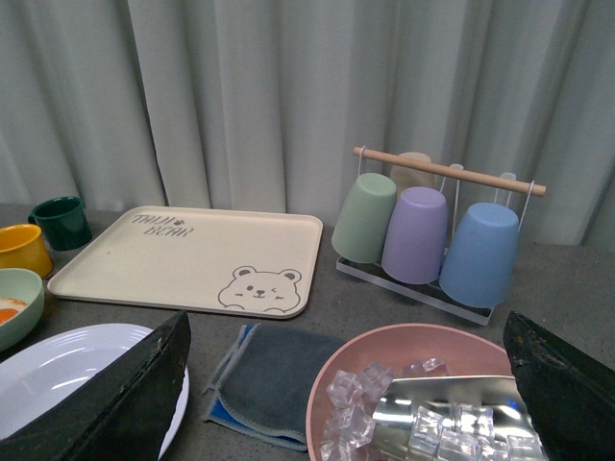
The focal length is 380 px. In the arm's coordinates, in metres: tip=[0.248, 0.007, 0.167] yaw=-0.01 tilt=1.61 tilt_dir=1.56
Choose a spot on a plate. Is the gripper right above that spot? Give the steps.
Plate: at (43, 374)
Going straight down, the gripper lands: below the picture
Gap right in the picture ≈ -0.293 m
Gap up in the picture ≈ 0.205 m
Picture right, in the arm's axes = (cos(yaw), sin(yaw)) = (cos(-0.01), sin(-0.01)) = (1.000, -0.010)
Picture up, in the arm's axes = (-sin(yaw), cos(yaw)) = (0.010, 1.000)
Move = gap right × picture right + gap up × picture up = -0.293 × (1.000, -0.010) + 0.205 × (0.010, 1.000) = (-0.291, 0.208) m
New position = tip + move = (0.248, 0.007) + (-0.291, 0.208) = (-0.043, 0.215) m
Distance to move = √((-0.291)² + 0.208²) = 0.358 m
Lined up (within 0.02 m)? 0.358 ≥ 0.02, so no
